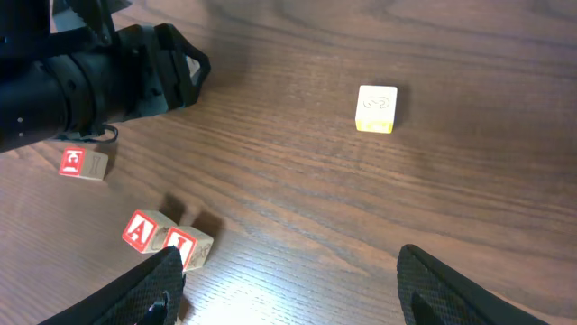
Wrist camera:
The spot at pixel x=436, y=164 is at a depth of twenty-four centimetres.
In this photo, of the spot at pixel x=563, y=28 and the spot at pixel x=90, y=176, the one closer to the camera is the spot at pixel x=563, y=28.
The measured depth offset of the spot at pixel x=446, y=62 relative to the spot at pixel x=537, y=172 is four centimetres.
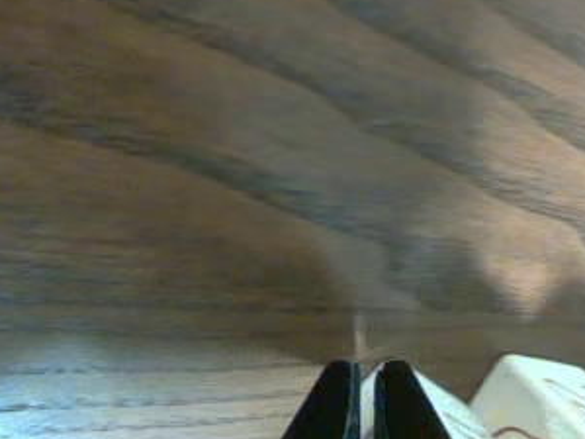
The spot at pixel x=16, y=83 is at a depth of seven centimetres.
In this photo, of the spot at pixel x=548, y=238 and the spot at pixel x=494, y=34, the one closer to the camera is the spot at pixel x=494, y=34.
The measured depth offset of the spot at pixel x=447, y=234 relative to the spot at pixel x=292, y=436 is three centimetres.
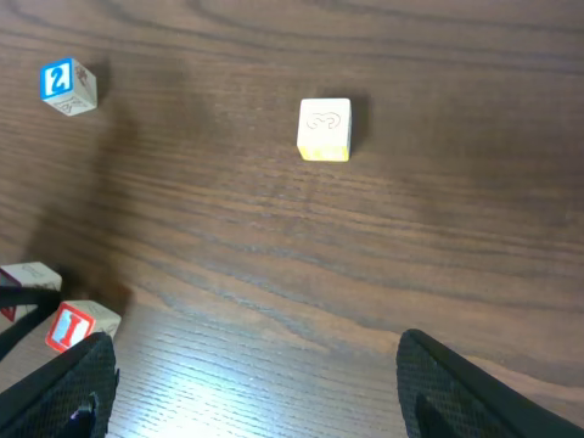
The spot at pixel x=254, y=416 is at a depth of twenty-four centimetres.
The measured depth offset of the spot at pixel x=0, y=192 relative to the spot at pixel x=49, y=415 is twenty-five centimetres.
